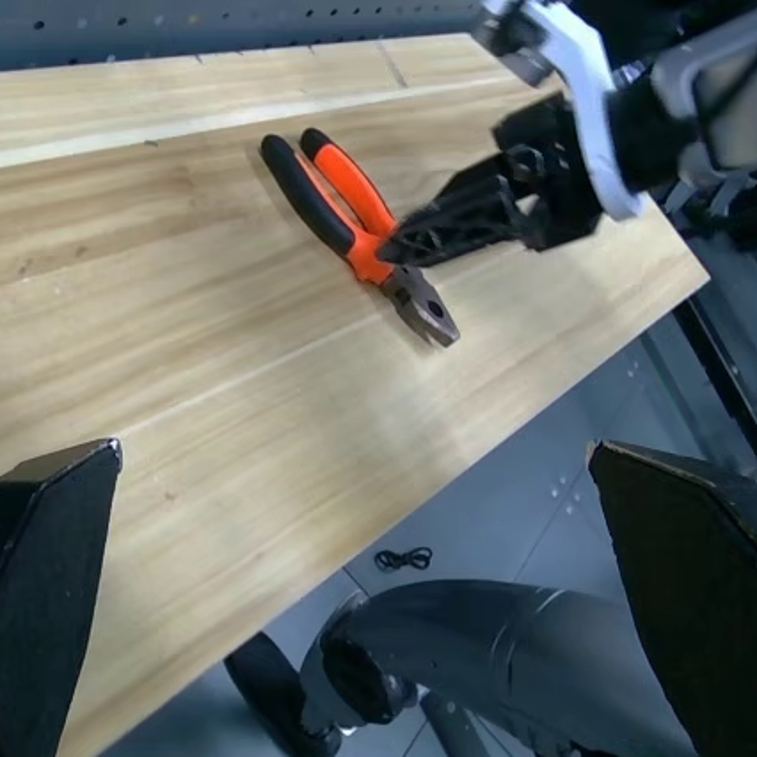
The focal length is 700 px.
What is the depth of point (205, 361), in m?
0.32
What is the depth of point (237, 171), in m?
0.38
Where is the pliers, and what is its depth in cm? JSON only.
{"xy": [416, 301], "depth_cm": 37.7}
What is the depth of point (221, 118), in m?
0.39
